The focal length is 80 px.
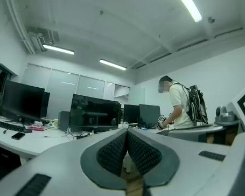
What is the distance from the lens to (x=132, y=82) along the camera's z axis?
4.560 metres

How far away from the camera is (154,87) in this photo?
3.343 meters

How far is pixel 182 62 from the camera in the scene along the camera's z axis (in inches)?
95.21

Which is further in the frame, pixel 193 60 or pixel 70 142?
pixel 193 60

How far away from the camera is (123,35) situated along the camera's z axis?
2408 millimetres

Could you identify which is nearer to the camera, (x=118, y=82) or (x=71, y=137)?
(x=71, y=137)

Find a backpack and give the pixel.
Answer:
(196,106)

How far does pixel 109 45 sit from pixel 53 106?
128.42 inches

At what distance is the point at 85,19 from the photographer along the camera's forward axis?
5.702 ft

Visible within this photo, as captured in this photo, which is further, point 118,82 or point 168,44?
point 118,82

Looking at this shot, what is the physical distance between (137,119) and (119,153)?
58.89 inches

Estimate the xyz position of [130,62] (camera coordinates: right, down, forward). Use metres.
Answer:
(0.407, -1.916, 4.150)

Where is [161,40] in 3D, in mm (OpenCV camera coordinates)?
(1310, -1913, 2185)

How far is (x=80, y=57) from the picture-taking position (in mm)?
3182

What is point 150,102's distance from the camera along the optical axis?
339.0cm

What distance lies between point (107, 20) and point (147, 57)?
8.234ft

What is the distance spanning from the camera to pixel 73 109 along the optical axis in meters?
0.821

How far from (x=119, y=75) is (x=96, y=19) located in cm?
275.5
